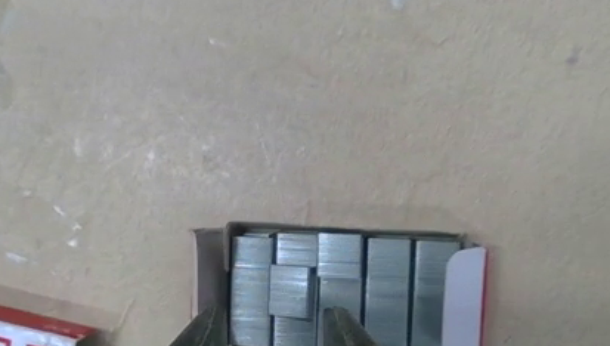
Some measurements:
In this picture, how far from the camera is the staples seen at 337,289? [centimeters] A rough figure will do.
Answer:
18 centimetres
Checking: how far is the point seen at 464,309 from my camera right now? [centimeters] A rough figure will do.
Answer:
17 centimetres
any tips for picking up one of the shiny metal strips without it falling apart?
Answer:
grip it gently along its sides and keep it level so it doesn't snap into pieces.
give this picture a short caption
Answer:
open box packed with silver strips
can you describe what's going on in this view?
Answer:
an open cardboard box filled with rows of silvery metal strips sits on a scuffed, brownish surface. two dark gripper tips are at the bottom edge, right by the box. part of a red and white item shows in the lower left corner.
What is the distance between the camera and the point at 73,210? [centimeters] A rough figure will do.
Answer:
20 centimetres
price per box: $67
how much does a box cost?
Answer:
$67 per box
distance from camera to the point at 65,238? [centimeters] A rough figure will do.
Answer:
20 centimetres
